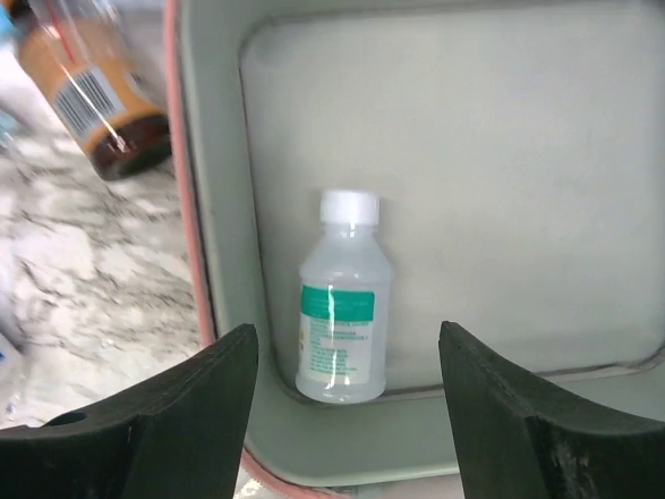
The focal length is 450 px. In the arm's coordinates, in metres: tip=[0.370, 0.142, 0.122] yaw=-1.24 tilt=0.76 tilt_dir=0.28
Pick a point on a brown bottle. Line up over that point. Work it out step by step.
Brown bottle: at (74, 53)
Where the gripper would land: (346, 304)
Gap right in the image ≈ -0.115 m
Gap up in the image ≈ 0.110 m
Image right, in the arm's axes = (cos(yaw), sin(yaw)) = (cos(-1.24), sin(-1.24)) = (0.325, -0.946)
Image up, in the arm's axes = (-sin(yaw), cos(yaw)) = (0.946, 0.325)
Move = gap right × image right + gap up × image up = -0.115 × (0.325, -0.946) + 0.110 × (0.946, 0.325) = (0.067, 0.145) m
Target = tip + move = (0.370, 0.142) + (0.067, 0.145) = (0.437, 0.287) m
Length of the move = √(0.067² + 0.145²) = 0.160 m
Lined up before moving (within 0.02 m)? 0.160 ≥ 0.02, so no
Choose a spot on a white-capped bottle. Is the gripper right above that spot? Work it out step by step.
White-capped bottle: at (346, 275)
Where the gripper would land: (346, 304)
Gap right in the image ≈ -0.001 m
Gap up in the image ≈ 0.014 m
Image right, in the arm's axes = (cos(yaw), sin(yaw)) = (cos(-1.24), sin(-1.24)) = (0.325, -0.946)
Image up, in the arm's axes = (-sin(yaw), cos(yaw)) = (0.946, 0.325)
Move = gap right × image right + gap up × image up = -0.001 × (0.325, -0.946) + 0.014 × (0.946, 0.325) = (0.013, 0.005) m
Target = tip + move = (0.370, 0.142) + (0.013, 0.005) = (0.383, 0.147) m
Length of the move = √(0.013² + 0.005²) = 0.014 m
Lined up (within 0.02 m)? 0.014 < 0.02, so yes
